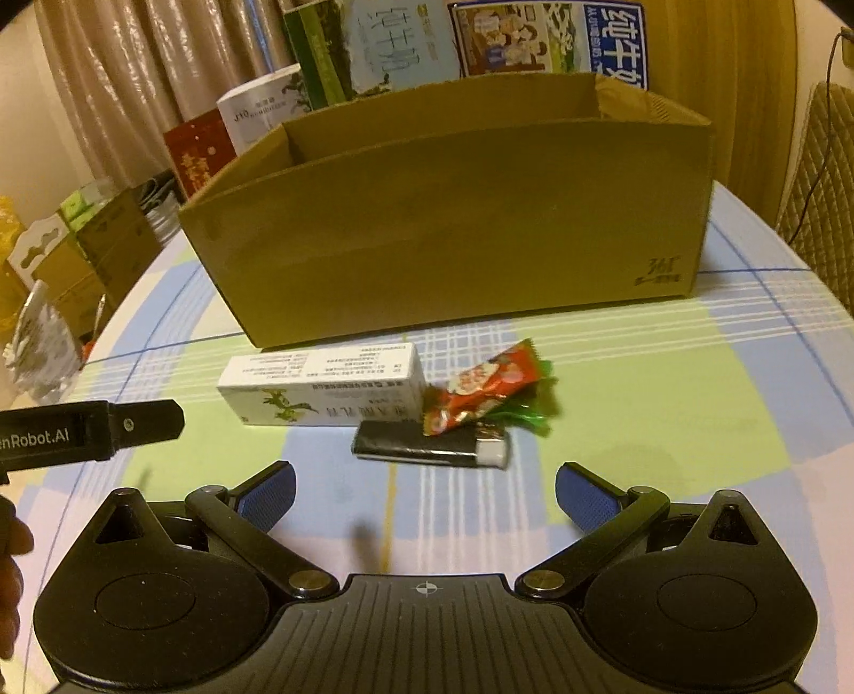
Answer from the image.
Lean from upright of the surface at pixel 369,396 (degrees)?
8°

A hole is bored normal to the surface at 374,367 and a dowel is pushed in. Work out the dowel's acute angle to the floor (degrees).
89°

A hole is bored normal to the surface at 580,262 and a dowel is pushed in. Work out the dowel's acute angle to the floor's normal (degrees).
88°

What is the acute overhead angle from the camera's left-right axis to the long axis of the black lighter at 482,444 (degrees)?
11°

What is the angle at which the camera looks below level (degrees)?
44°

